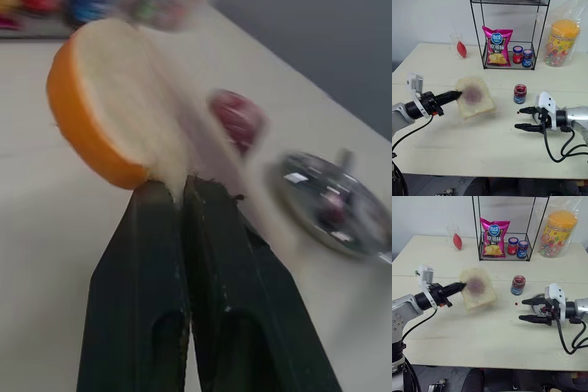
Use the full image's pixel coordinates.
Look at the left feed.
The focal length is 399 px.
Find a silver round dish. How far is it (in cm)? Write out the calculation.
Pixel: (337, 213)
Edges: (299, 151), (367, 259)
Apparent size = √((367 − 299)² + (259 − 151)²) = 128 px
Real size ≈ 13.4 cm
Depth = focal length × real size ÷ apparent size = 399 × 13.4 ÷ 128 = 41.8 cm
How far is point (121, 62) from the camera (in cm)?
11.3
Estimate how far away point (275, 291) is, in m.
0.06
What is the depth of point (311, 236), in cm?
37.4
